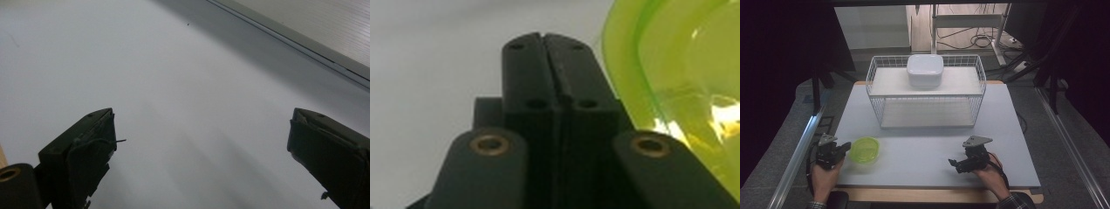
Q: Does the camera see the spot at pixel (x=470, y=207) at a greater distance than the spot at pixel (x=543, y=104)?
Options: No | Yes
A: No
Q: Does the camera see the spot at pixel (x=591, y=164) at a greater distance than the spot at pixel (x=570, y=12)?
Options: Yes | No
A: No
Q: Does the camera see the spot at pixel (x=386, y=128) at a greater distance than the spot at pixel (x=561, y=1)?
Options: No | Yes
A: No
Q: So is the spot at pixel (x=451, y=95) further from the camera than 0.32m, would you say?
Options: No | Yes
A: No
Q: how far away is the spot at pixel (x=543, y=104) from the spot at pixel (x=561, y=1)
Options: 0.100m | 0.022m | 0.046m | 0.213m
A: 0.100m
Q: What is the true 3D distance from the spot at pixel (x=570, y=12) to the spot at pixel (x=386, y=128)?
Options: 0.164m | 0.081m
A: 0.081m
